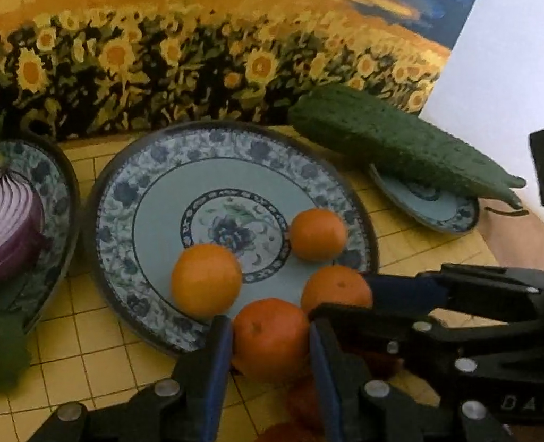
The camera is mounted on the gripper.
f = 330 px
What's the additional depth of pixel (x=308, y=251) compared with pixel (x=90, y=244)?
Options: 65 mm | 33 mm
33 mm
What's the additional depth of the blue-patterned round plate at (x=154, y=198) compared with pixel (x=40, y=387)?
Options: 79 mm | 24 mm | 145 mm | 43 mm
79 mm
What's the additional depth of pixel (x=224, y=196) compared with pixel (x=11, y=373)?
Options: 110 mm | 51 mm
110 mm
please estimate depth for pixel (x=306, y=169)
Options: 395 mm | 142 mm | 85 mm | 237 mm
237 mm
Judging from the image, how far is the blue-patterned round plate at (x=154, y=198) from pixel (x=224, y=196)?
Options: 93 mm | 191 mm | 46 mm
46 mm
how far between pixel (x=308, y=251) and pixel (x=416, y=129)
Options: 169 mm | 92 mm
169 mm
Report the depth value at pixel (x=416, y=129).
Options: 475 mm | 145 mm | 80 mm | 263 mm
263 mm
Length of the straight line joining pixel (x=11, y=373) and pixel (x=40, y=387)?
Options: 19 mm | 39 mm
19 mm
